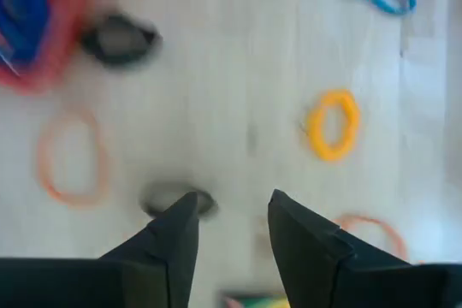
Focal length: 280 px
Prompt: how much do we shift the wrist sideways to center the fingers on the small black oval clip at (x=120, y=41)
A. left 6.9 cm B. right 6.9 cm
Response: A

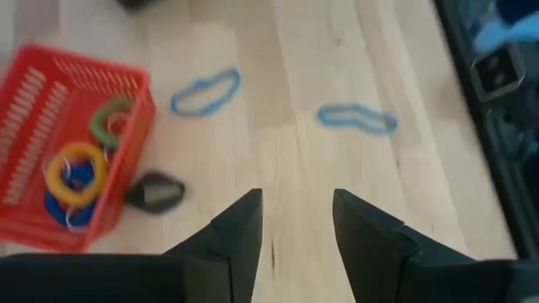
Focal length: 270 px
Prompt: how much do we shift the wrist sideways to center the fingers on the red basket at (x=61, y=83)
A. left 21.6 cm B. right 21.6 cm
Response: A

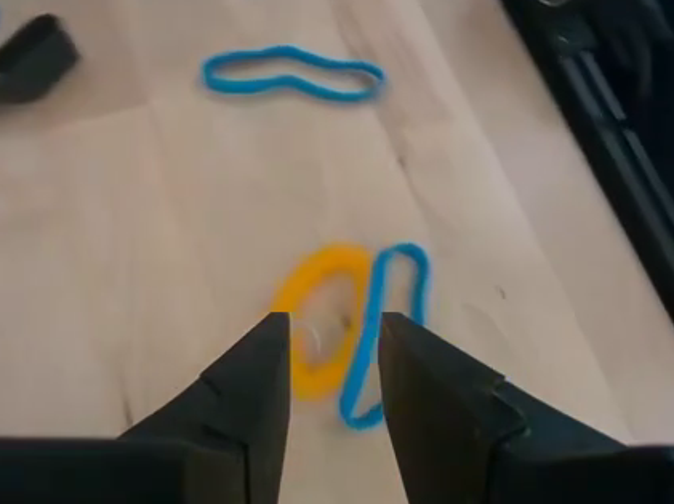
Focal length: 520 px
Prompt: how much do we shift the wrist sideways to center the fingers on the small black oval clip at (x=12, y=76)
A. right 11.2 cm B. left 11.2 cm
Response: B

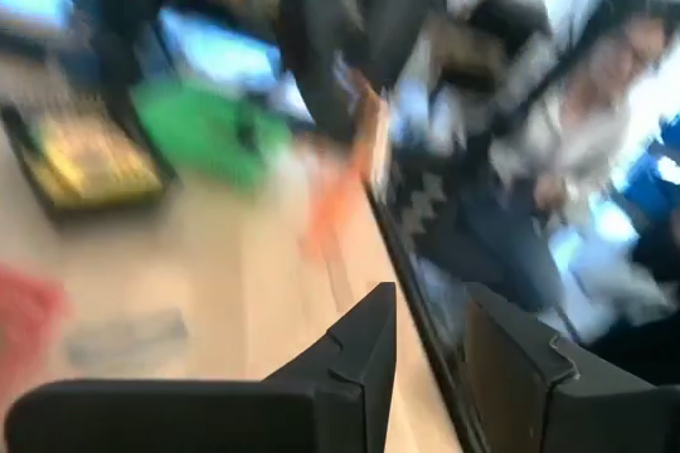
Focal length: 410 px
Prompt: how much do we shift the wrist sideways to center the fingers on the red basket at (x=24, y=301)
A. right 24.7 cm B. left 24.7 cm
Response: B

